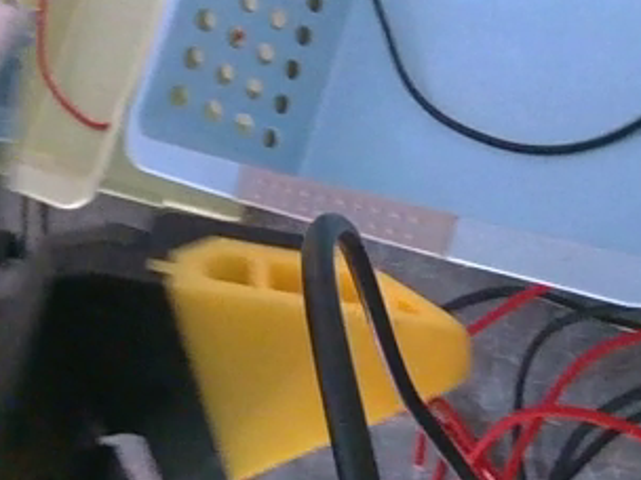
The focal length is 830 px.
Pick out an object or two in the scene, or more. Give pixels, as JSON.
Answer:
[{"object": "black cable", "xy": [351, 390]}]

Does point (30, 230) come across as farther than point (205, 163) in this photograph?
Yes

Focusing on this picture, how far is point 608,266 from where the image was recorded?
6.84 inches

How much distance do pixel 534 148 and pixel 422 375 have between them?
0.13 metres

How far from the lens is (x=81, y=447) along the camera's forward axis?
159 mm

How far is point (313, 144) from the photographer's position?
34.8 centimetres

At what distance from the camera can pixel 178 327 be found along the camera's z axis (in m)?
0.16

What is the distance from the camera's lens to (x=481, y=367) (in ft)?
0.92

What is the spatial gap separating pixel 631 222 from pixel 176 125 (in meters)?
0.16

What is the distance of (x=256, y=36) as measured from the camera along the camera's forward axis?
1.055 ft

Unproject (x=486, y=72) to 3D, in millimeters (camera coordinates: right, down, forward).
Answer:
(62, -63, 301)

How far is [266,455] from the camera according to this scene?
0.18m

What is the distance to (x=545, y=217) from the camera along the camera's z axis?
0.27m

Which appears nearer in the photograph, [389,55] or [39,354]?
[39,354]

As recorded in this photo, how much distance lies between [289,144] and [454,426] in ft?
0.44

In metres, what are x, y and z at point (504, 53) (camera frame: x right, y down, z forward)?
(0.068, -0.069, 0.298)

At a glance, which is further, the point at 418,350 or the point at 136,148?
the point at 136,148

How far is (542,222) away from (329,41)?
0.13m
